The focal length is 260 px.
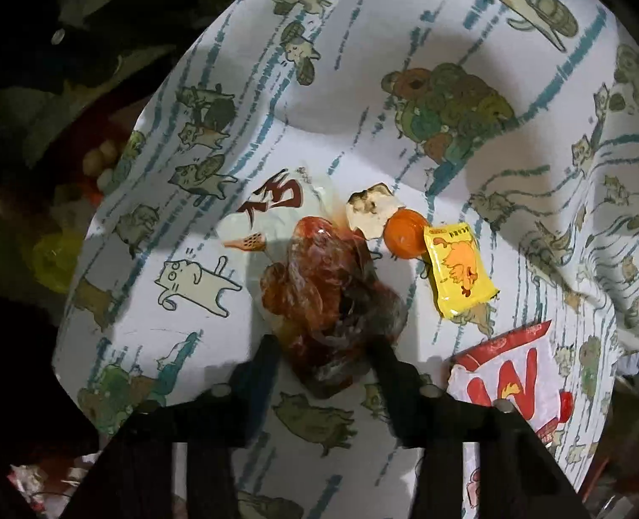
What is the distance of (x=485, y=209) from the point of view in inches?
6.72

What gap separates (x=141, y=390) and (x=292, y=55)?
0.23 m

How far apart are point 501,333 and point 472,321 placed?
0.100 feet

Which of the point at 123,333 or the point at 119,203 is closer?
the point at 123,333

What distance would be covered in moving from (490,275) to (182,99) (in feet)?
0.88

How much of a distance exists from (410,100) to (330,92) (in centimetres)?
4.6

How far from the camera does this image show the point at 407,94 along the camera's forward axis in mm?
112

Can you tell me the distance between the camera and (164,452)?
0.147ft

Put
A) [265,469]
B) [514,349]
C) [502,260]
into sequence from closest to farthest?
[265,469], [514,349], [502,260]

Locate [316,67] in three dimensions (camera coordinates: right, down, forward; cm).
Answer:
(-0.3, -10.8, 11.6)

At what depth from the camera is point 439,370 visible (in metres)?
0.13

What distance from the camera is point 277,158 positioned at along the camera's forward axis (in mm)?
176

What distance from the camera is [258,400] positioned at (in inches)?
2.89

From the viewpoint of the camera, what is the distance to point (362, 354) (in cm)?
11.5

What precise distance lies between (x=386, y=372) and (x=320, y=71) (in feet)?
0.50

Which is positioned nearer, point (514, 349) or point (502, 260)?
point (514, 349)

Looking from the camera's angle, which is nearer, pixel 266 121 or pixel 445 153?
pixel 445 153

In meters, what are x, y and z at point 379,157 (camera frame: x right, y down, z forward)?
(0.042, -0.073, 0.171)

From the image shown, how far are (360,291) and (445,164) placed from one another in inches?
4.17

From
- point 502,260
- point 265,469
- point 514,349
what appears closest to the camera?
point 265,469

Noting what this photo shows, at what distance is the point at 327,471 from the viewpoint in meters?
0.10

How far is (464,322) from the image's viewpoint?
0.15 metres

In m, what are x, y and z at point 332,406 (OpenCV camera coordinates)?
(0.007, 0.076, 0.119)
